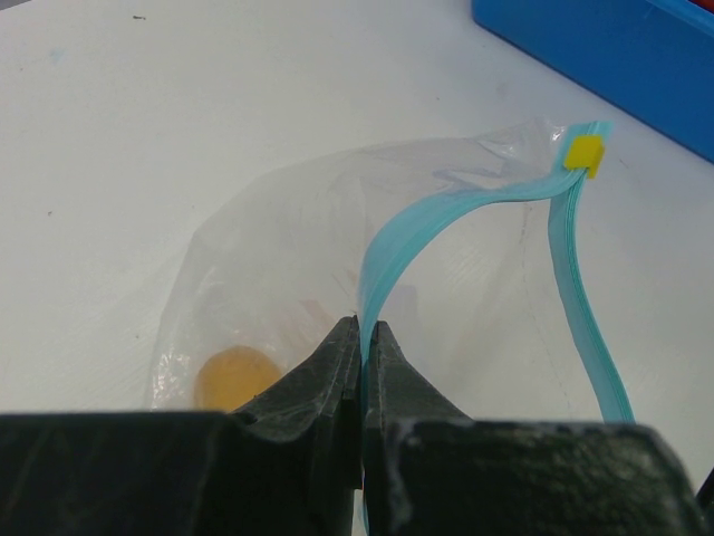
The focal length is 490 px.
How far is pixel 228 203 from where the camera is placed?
39.5 centimetres

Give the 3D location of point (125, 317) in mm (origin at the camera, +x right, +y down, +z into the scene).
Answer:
(-161, 35, 346)

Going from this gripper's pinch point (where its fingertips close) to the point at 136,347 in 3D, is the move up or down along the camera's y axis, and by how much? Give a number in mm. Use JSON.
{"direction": "down", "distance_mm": 36}

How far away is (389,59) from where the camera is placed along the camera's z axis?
491 millimetres

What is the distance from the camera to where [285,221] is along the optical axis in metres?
0.391

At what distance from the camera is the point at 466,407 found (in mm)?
339

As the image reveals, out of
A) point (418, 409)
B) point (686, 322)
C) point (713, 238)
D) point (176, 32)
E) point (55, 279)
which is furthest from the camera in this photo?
point (176, 32)

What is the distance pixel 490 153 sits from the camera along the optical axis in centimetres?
44.5

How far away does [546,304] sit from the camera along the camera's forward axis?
38.1cm

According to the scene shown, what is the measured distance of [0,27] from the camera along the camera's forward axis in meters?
0.455

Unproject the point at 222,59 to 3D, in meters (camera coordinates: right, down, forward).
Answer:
(-0.127, -0.197, 0.466)

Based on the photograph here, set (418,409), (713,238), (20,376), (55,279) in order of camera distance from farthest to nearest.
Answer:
(713,238) → (55,279) → (20,376) → (418,409)

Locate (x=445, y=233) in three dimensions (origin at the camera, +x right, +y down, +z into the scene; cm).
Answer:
(7.5, -2.8, 40.1)

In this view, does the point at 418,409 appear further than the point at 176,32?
No

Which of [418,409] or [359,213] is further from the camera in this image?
[359,213]

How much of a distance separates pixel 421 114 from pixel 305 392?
16.31 inches

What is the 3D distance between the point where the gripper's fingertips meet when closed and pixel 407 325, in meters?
0.217

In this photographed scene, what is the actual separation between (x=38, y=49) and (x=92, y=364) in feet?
1.005

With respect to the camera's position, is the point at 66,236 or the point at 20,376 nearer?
the point at 20,376

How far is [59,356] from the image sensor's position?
1.082 ft

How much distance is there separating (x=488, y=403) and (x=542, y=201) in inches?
7.62

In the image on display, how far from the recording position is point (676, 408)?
1.153 ft

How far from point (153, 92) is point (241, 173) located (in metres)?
0.119

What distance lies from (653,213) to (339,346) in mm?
429

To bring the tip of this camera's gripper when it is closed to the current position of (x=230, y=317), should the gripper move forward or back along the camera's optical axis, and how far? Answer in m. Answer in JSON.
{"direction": "forward", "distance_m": 0.203}

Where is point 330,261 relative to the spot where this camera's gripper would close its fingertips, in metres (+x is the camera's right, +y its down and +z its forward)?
(-0.023, -0.023, 0.228)

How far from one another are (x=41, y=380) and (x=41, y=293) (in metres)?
0.063
